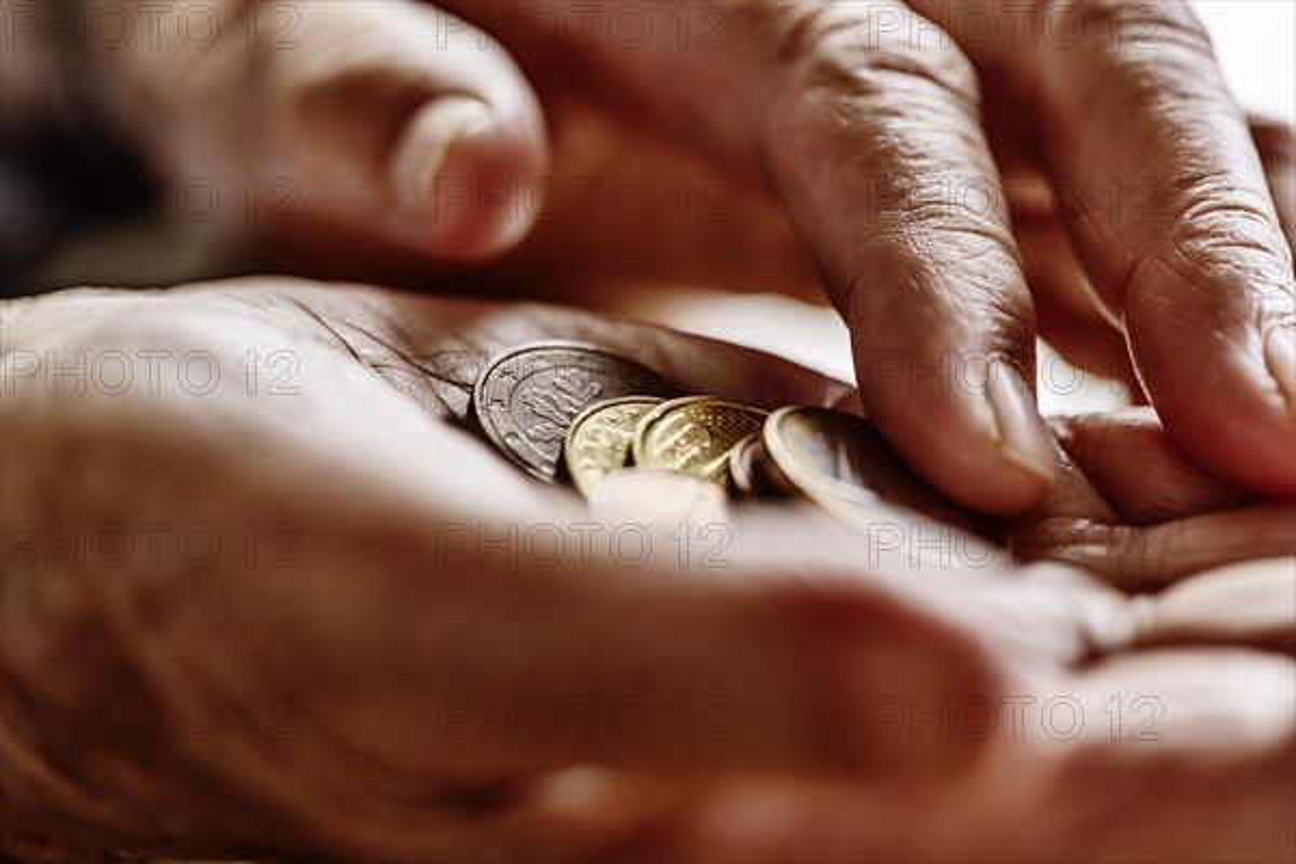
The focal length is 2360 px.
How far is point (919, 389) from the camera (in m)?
0.22
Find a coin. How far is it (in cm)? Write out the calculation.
Pixel: (854, 471)
Edge pixels: (765, 428), (999, 536)
Span in pixels = sqrt((999 - 765)**2 + (536 - 428)**2) = 258 px
Real span ~ 2.4 cm
Distance = focal length * real span / span in pixels = 2360 * 2.4 / 258 = 22.0 cm
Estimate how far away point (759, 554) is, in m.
0.17
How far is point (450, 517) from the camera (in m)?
0.17
